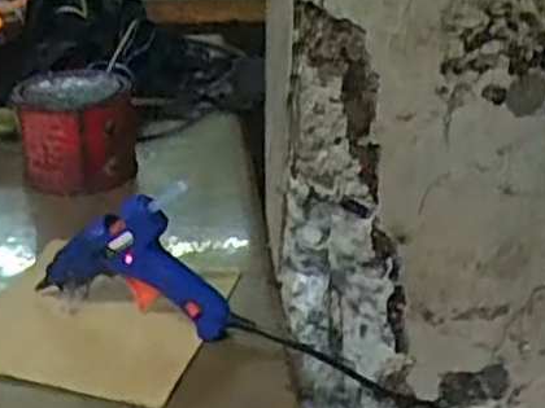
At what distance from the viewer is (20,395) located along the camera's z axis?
0.533 metres

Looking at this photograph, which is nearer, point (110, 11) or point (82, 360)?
point (82, 360)

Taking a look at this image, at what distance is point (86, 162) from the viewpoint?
2.560ft

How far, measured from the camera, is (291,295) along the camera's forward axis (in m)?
0.643

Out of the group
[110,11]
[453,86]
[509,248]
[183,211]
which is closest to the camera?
[453,86]

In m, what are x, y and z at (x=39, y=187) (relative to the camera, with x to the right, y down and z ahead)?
(-0.218, -0.016, 0.798)

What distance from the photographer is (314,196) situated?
54.2cm

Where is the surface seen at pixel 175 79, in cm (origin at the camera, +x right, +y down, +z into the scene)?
(-11.8, -15.2, 104.1)

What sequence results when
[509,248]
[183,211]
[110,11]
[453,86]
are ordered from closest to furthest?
[453,86]
[509,248]
[183,211]
[110,11]

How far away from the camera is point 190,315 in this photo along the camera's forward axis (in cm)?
57.6

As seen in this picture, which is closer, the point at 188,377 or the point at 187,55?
the point at 188,377

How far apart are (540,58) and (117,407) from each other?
12.62 inches

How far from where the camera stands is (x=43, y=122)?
76.4 centimetres

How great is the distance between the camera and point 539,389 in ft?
1.941

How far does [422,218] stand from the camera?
1.708 feet

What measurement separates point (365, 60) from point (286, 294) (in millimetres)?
231

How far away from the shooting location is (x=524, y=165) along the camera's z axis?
19.68 inches

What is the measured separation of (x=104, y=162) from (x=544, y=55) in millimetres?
453

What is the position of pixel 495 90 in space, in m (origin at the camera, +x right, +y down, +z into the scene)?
(0.126, -0.065, 0.487)

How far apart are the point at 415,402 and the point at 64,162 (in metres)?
0.377

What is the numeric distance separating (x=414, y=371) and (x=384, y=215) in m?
0.120

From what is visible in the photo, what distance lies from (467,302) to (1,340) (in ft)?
1.019
